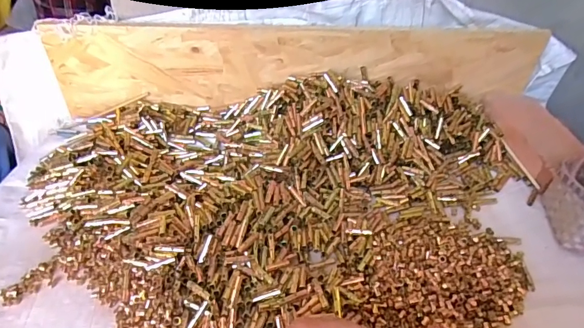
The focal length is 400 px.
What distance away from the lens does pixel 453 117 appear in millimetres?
770

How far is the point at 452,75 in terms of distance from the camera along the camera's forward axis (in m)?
0.785

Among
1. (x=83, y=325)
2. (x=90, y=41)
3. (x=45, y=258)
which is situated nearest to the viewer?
(x=83, y=325)

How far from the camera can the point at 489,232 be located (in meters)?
0.630

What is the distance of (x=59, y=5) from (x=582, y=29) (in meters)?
1.464

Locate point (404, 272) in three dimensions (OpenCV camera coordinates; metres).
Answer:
(0.151, 0.145, 0.541)

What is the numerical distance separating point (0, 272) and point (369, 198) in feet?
1.791

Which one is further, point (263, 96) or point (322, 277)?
point (263, 96)

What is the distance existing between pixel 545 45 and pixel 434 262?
0.496 meters

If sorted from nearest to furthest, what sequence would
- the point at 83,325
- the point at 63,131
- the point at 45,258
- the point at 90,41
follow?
the point at 83,325 → the point at 45,258 → the point at 90,41 → the point at 63,131

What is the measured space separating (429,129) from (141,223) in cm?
52.4

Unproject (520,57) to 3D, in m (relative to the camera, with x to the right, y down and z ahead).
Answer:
(0.432, -0.203, 0.765)

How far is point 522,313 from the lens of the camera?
0.509 metres

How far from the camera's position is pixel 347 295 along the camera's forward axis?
50.6 centimetres

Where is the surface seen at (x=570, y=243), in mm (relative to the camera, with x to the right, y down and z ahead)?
(391, 111, 567)

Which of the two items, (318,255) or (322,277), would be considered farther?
(318,255)

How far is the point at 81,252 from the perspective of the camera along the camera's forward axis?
56.9 cm

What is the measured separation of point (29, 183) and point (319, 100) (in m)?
0.508

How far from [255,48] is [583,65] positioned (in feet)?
2.111

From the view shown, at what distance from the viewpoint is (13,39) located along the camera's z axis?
0.743m

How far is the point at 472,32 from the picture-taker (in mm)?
739

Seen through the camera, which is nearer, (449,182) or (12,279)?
(12,279)

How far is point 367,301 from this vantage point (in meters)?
0.502
